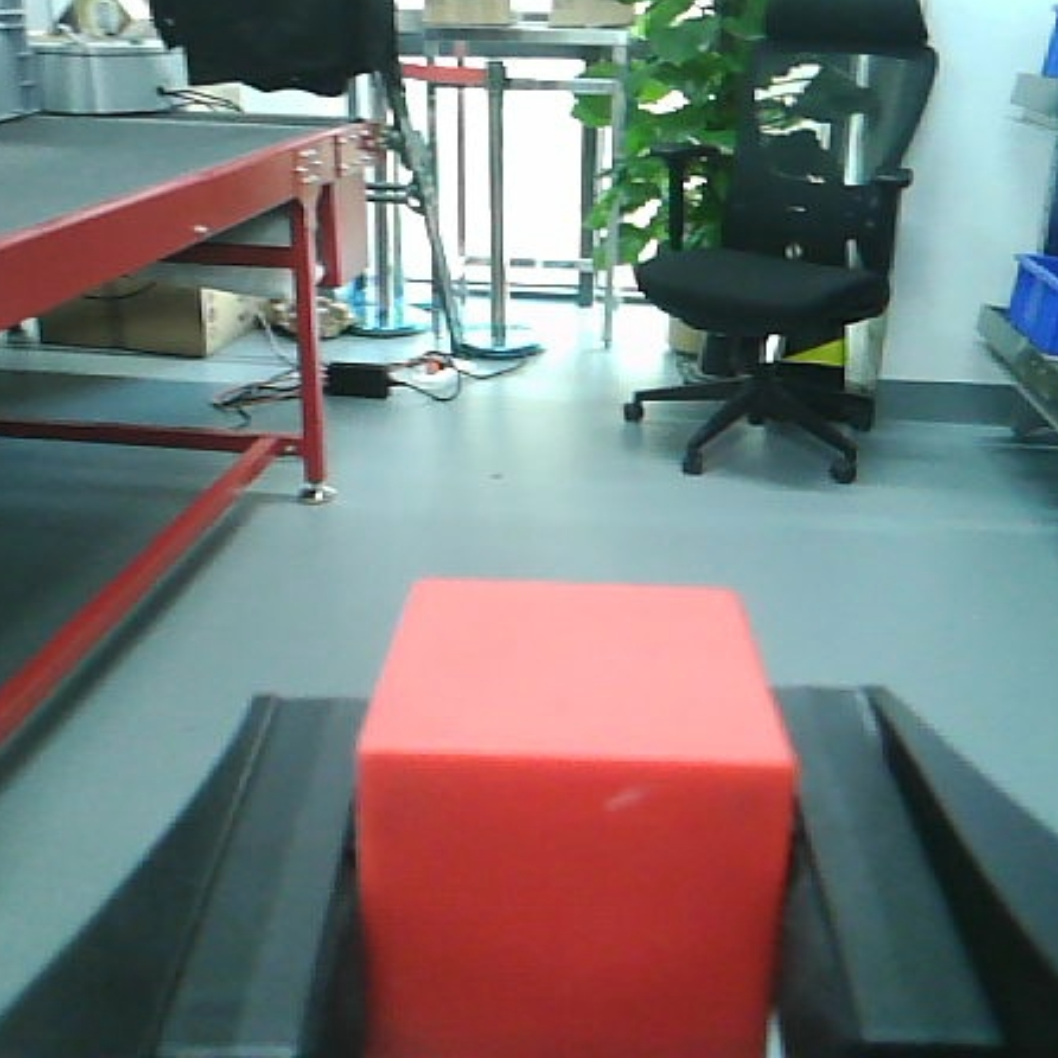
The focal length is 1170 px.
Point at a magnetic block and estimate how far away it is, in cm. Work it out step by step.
Pixel: (580, 767)
Edges: (359, 818), (791, 818)
Size in pixels = 791 - 359 = 432 px
Physical size ≈ 3.1 cm
Distance from the camera = focal length * physical size / size in pixels = 1170 * 3.1 / 432 = 8.4 cm
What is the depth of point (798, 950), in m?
0.084
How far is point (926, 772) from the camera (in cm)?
9.1
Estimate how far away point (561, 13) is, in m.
3.302
